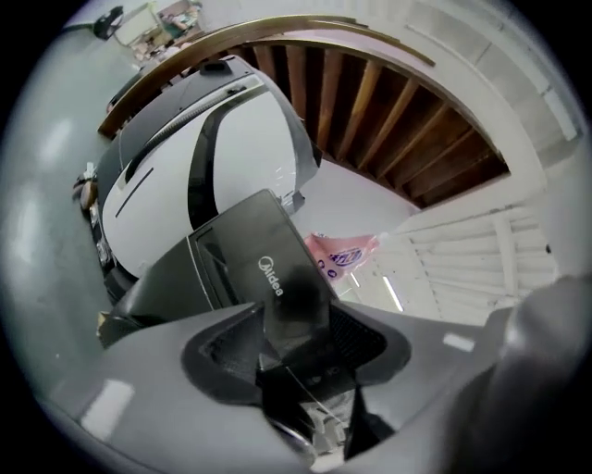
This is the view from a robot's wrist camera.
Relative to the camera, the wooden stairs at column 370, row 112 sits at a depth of 851 millimetres.
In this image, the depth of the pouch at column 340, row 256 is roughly 263 millimetres.
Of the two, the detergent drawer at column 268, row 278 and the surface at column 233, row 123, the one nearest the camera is the detergent drawer at column 268, row 278.
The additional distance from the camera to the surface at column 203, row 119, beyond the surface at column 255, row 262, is 125 millimetres.
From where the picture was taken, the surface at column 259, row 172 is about 371 millimetres away.
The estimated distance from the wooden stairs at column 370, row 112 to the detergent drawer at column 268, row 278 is 1419 millimetres.
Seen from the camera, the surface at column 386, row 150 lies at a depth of 1120 millimetres.
